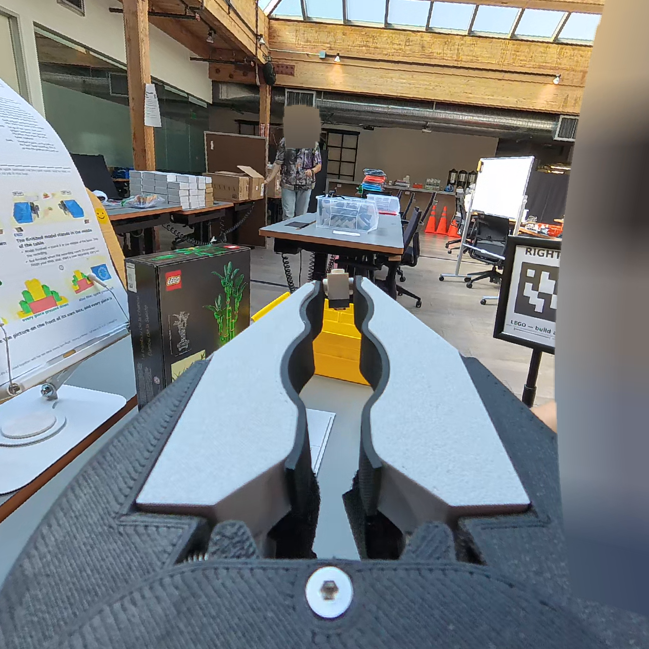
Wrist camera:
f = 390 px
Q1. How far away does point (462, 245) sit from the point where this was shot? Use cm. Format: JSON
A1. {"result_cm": 482.9}

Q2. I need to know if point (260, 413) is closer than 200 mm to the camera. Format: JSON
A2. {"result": true}

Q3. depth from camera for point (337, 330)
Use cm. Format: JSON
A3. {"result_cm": 97.8}

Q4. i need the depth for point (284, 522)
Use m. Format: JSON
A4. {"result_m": 0.466}

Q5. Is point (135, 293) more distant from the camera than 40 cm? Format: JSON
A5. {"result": true}

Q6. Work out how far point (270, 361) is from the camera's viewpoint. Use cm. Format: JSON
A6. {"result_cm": 9.6}

